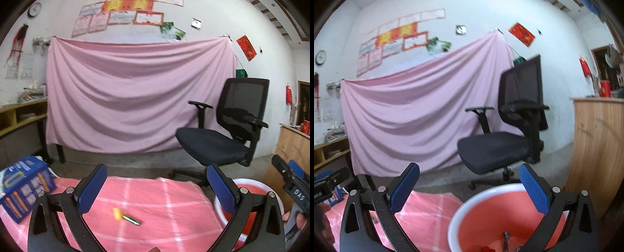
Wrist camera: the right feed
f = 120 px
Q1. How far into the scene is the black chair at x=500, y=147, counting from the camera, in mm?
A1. ~562 mm

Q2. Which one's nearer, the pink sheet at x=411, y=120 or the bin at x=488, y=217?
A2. The bin

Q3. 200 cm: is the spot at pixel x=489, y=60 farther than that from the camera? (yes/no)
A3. No

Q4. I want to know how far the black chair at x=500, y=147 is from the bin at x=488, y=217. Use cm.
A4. ~34.9 cm

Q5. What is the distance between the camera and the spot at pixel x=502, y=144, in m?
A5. ~0.608 m

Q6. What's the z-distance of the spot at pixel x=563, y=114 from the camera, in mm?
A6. ~1251 mm

